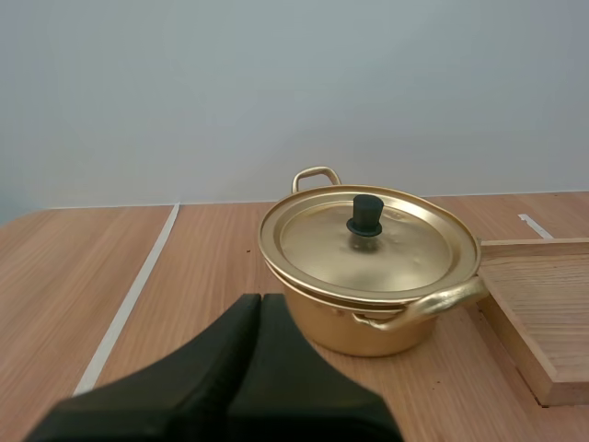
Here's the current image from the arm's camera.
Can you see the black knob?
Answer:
Yes.
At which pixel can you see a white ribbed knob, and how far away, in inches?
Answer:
The camera can't see the white ribbed knob from here.
